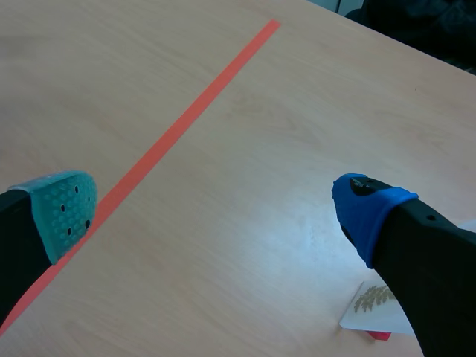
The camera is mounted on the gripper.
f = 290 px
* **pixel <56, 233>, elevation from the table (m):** 0.226
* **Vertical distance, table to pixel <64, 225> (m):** 0.225
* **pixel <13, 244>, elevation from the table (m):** 0.239
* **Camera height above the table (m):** 0.325
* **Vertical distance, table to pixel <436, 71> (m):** 0.000
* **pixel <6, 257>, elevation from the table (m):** 0.239
